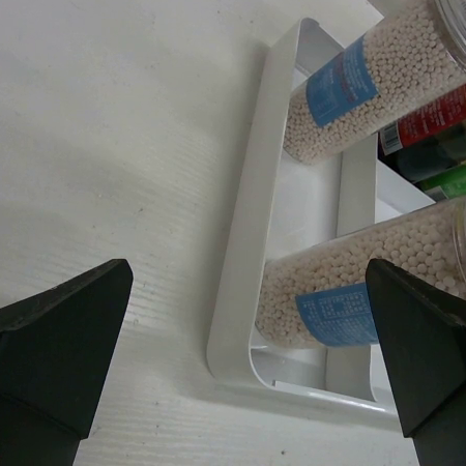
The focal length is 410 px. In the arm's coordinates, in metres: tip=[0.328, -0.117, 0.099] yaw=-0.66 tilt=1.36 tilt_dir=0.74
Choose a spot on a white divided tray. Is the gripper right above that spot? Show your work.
White divided tray: pixel (293, 206)
Where the gripper would land: (148, 307)
Error right in the image ≈ 0.102 m
Error up in the image ≈ 0.088 m
Image right, in the arm's axes = (cos(yaw), sin(yaw)) = (cos(-0.66), sin(-0.66)) = (0.790, -0.613)
Image up, in the arm's axes = (-sin(yaw), cos(yaw)) = (0.613, 0.790)
Move = error right × image right + error up × image up = 0.102 × (0.790, -0.613) + 0.088 × (0.613, 0.790) = (0.135, 0.007) m
New position = tip + move = (0.328, -0.117) + (0.135, 0.007) = (0.463, -0.110) m
Length of the move = √(0.135² + 0.007²) = 0.135 m
Lined up (within 0.02 m)? 0.135 ≥ 0.02, so no
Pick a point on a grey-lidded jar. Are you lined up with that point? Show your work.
Grey-lidded jar: pixel (449, 33)
Where the gripper would land: (148, 307)
Error right in the image ≈ 0.085 m
Error up in the image ≈ 0.128 m
Image right, in the arm's axes = (cos(yaw), sin(yaw)) = (cos(-0.66), sin(-0.66)) = (0.790, -0.613)
Image up, in the arm's axes = (-sin(yaw), cos(yaw)) = (0.613, 0.790)
Move = error right × image right + error up × image up = 0.085 × (0.790, -0.613) + 0.128 × (0.613, 0.790) = (0.146, 0.049) m
New position = tip + move = (0.328, -0.117) + (0.146, 0.049) = (0.474, -0.068) m
Length of the move = √(0.146² + 0.049²) = 0.154 m
Lined up (within 0.02 m)? 0.154 ≥ 0.02, so no
